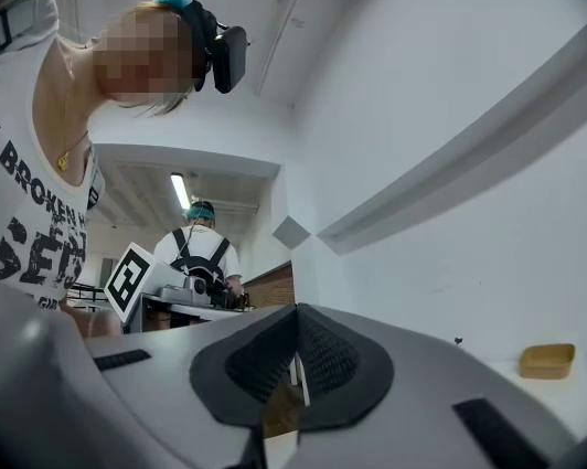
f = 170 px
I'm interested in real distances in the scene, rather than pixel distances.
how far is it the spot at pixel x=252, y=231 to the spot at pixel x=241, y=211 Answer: Around 23.8 inches
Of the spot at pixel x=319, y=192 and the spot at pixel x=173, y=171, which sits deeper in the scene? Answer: The spot at pixel x=173, y=171
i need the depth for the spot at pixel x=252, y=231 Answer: Around 155.0 inches
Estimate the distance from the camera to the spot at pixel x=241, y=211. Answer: Around 139.2 inches
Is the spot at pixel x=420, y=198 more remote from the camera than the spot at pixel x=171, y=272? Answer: Yes
